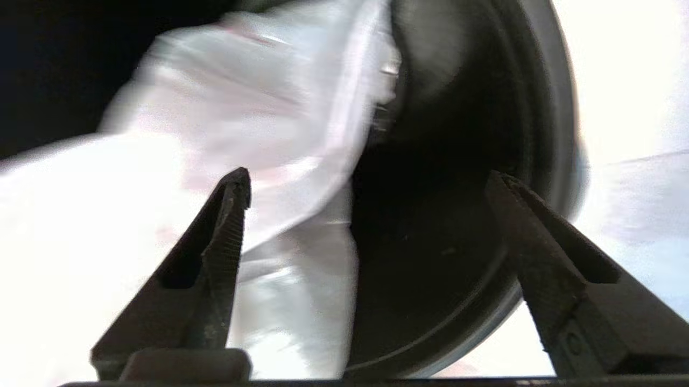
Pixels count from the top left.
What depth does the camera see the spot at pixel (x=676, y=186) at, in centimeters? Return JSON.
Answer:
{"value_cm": 41.7}
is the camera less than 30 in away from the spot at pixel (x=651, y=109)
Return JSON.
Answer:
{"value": true}
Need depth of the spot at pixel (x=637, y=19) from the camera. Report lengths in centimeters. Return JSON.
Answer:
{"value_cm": 33.1}
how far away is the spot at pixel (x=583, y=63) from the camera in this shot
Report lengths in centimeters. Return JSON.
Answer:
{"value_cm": 35.4}
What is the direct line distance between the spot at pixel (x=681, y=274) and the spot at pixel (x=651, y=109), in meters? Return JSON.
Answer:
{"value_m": 0.272}
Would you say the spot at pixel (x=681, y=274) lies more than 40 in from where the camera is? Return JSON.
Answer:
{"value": false}
